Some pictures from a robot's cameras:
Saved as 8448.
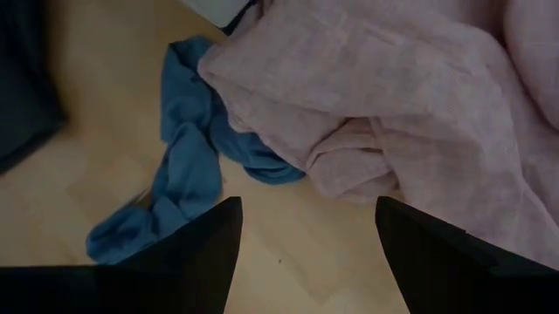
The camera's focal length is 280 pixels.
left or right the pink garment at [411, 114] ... right
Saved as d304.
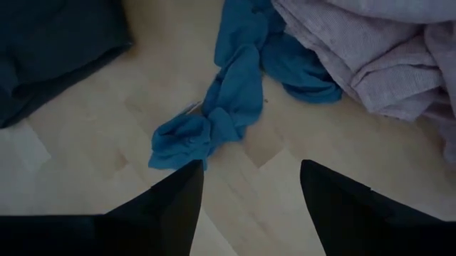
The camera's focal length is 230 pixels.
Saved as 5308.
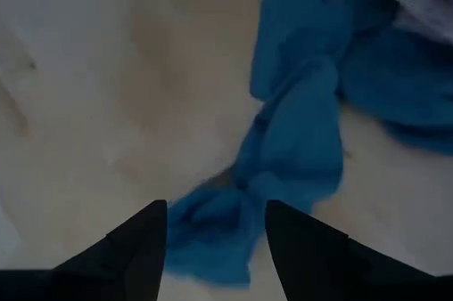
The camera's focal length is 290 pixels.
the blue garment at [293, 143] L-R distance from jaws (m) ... right 0.056
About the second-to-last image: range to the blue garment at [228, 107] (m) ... 0.268
